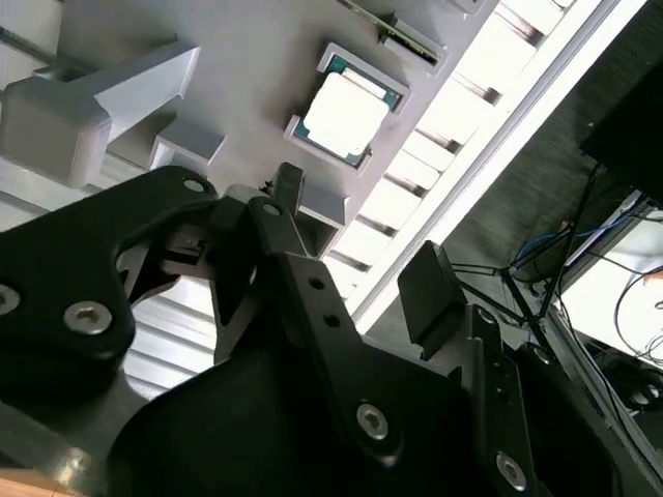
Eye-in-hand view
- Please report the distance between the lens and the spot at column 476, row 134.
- 28.0 centimeters
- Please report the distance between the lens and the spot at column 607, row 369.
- 156.7 centimeters
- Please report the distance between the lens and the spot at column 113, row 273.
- 7.2 centimeters
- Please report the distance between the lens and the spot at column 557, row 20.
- 24.2 centimeters
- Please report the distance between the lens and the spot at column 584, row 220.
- 124.8 centimeters
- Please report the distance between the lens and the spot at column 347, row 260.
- 34.1 centimeters
